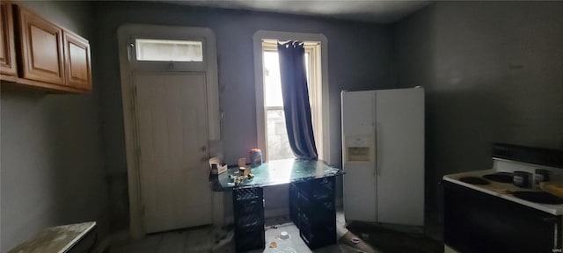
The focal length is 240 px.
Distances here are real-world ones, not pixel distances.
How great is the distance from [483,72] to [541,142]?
0.77 metres

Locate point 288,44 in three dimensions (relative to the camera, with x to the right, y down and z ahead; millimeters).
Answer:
(92, -1013, 2982)

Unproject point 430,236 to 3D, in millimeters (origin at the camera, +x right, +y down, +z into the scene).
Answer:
(1557, 1153, 2529)

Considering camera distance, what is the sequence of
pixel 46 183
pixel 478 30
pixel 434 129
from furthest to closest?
pixel 434 129, pixel 478 30, pixel 46 183

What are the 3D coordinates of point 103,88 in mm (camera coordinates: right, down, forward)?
(-1873, -402, 2547)

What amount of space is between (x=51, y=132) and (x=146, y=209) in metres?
1.30

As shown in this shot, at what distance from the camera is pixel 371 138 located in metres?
2.67

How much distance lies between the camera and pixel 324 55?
3180 mm

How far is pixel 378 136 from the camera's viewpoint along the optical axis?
8.72 ft

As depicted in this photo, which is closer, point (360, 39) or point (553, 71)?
point (553, 71)

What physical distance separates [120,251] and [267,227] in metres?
1.51

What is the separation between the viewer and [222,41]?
283 centimetres

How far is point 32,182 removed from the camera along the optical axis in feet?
5.36

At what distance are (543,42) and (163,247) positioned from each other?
3.82m

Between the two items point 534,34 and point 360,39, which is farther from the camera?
point 360,39

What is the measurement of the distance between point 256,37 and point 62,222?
8.28 feet

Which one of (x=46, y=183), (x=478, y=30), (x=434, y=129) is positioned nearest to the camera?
(x=46, y=183)

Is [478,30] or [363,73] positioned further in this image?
[363,73]

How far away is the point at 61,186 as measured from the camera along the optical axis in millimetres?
1885

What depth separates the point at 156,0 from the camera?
2543 mm

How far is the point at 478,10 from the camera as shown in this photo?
2.32m

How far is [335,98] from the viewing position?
327 cm

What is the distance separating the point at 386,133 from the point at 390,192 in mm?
661
